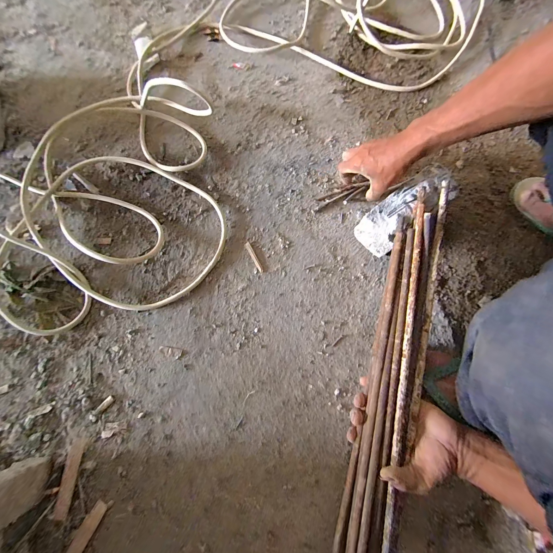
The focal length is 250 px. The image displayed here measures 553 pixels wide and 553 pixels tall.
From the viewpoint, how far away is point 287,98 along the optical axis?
559 millimetres

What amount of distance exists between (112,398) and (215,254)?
28.5 cm

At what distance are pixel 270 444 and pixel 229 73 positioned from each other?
75.6cm

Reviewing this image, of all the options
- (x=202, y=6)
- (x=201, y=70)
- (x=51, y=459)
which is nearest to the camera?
(x=51, y=459)

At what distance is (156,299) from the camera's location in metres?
0.443

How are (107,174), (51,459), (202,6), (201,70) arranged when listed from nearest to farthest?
1. (51,459)
2. (107,174)
3. (201,70)
4. (202,6)

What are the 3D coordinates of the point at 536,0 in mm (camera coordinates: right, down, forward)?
(677, -718, 652)

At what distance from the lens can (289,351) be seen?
1.405ft

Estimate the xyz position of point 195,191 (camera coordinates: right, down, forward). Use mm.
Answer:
(-161, -168, 496)

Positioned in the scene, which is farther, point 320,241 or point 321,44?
point 321,44

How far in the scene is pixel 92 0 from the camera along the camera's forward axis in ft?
2.005

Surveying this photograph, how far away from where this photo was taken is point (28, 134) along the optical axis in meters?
0.510

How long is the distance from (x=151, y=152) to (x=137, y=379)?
43.2 cm

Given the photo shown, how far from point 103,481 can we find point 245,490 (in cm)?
20.6

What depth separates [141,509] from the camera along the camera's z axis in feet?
1.196

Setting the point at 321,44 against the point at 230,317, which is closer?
the point at 230,317

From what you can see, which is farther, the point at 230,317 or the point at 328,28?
the point at 328,28

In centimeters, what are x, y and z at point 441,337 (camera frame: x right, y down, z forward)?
(29.3, 10.8, 44.5)

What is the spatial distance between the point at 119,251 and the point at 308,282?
35.2 centimetres

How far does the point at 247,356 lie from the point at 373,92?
632 millimetres

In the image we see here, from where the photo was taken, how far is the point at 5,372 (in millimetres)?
402

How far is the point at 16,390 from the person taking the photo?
0.396m

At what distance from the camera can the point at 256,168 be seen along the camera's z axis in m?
0.519
